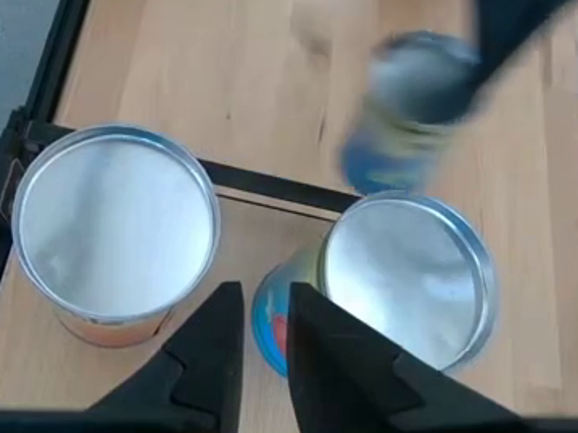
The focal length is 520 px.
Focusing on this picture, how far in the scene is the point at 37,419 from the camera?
0.110 ft

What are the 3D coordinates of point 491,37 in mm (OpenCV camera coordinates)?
(107, -95, 301)

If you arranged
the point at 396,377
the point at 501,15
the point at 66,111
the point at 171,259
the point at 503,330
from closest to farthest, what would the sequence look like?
the point at 396,377, the point at 171,259, the point at 501,15, the point at 66,111, the point at 503,330

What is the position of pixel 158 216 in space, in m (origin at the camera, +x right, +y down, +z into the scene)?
(-0.045, 0.000, 0.176)

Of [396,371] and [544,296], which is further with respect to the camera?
[544,296]

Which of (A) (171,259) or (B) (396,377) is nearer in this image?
(B) (396,377)

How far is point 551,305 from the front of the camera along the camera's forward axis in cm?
51.8

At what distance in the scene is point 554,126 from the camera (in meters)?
0.597

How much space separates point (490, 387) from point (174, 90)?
0.375 metres

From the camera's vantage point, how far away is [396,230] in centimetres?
20.5

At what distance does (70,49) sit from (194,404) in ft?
1.534

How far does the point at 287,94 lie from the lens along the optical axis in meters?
0.508

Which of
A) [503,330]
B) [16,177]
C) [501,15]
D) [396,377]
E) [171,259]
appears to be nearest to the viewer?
[396,377]

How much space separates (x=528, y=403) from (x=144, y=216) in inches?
16.65

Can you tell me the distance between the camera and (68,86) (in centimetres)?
44.2

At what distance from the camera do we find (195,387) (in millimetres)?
65

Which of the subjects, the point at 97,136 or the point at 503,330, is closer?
the point at 97,136

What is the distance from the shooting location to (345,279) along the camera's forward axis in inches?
7.62

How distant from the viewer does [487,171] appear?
1.801ft

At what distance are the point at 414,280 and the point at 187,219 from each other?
87mm

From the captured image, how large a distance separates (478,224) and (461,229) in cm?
33.1

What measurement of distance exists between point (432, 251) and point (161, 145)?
0.353 feet

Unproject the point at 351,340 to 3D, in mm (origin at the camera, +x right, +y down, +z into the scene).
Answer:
(9, 19, 84)
